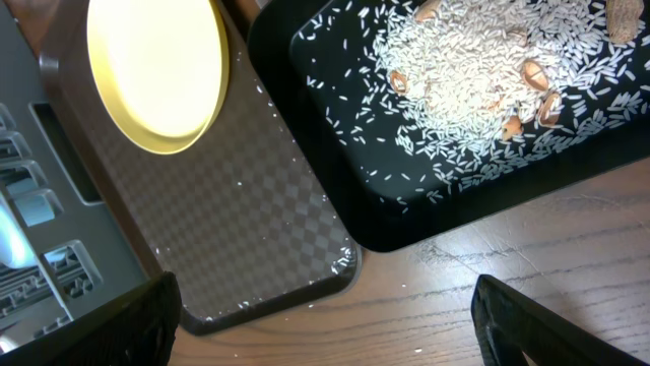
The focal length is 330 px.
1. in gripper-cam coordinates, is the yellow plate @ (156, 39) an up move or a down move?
up
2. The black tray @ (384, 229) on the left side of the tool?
No
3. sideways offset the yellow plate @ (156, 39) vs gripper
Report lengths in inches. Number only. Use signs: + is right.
-6.4
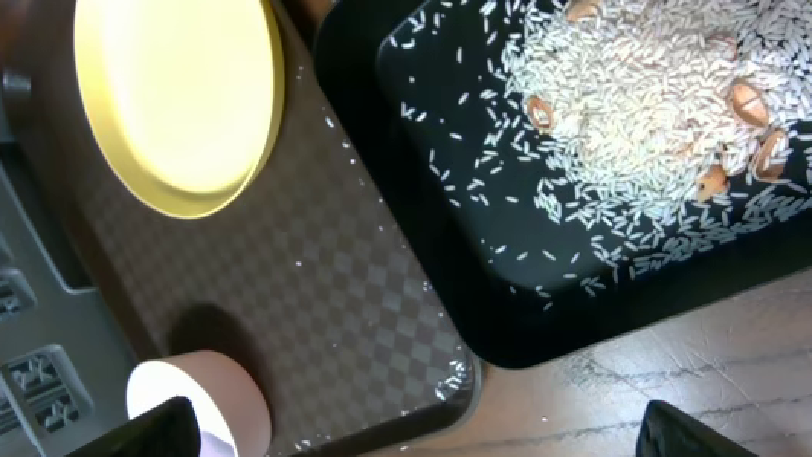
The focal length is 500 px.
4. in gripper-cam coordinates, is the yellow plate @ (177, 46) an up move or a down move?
up
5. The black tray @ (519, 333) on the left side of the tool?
No
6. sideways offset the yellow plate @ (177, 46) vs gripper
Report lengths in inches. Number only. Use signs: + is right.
-6.1
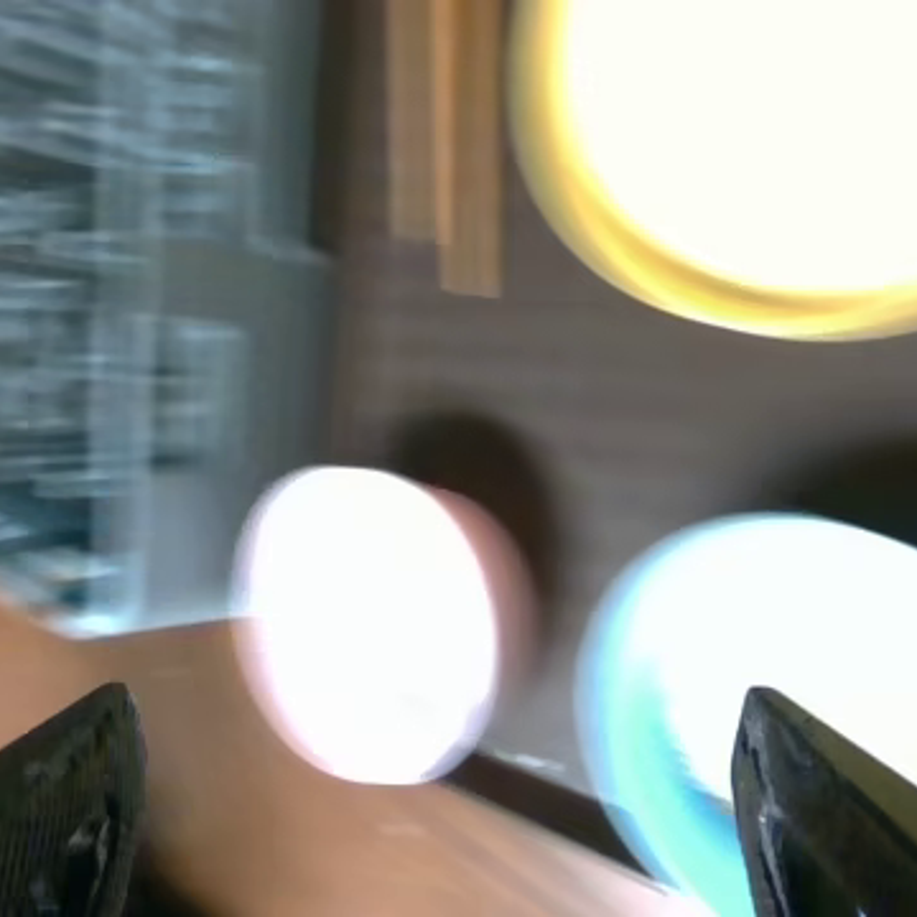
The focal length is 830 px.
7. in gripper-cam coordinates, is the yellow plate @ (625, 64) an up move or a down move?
up
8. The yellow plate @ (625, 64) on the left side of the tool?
No
